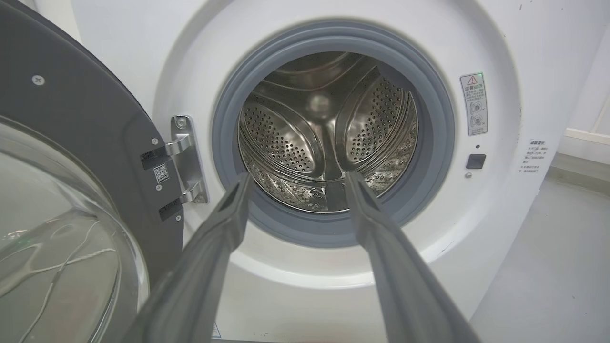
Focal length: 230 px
Can you estimate how far the surface at <338, 77> is from the drum near <329, 143>?
a. 20 centimeters
b. 11 centimeters
Answer: a.
Can you estimate how far the surface at <349, 326> is from the surface at <428, 126>?
a. 44 centimeters
b. 80 centimeters
c. 24 centimeters
Answer: a.
Can you estimate how far the surface at <505, 288> is from the surface at <447, 154>?
a. 65 centimeters
b. 30 centimeters
Answer: a.
Can you estimate how far the surface at <180, 144> is from the surface at <532, 260>?
a. 61 centimeters
b. 109 centimeters
Answer: b.
